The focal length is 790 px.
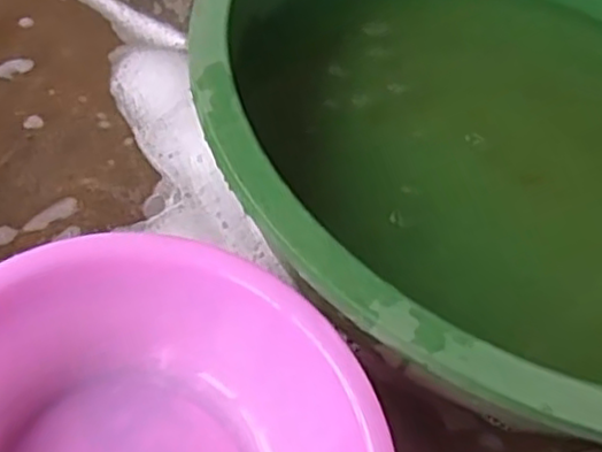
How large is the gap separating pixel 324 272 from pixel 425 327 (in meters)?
0.08

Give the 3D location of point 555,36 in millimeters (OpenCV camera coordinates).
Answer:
(329, -250, 1069)

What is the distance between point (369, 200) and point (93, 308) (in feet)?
1.20

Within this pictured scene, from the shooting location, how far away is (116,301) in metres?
0.72

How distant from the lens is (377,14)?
1.05m

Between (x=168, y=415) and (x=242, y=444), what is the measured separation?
0.239ft

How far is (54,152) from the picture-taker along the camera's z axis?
0.87 metres

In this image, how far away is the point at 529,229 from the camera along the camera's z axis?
3.208 ft

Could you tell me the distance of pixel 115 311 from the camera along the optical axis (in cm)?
72.3

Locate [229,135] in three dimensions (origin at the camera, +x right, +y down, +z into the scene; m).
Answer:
(-0.063, -0.079, 0.679)

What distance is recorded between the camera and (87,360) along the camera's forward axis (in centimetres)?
71.7

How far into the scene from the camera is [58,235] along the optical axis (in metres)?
0.81

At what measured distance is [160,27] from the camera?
998mm

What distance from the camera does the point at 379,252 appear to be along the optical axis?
939mm

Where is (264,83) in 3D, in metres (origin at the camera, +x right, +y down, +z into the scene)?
(-0.045, -0.173, 0.952)

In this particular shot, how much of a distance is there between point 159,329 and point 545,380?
332 millimetres

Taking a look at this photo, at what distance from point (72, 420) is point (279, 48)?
0.51m
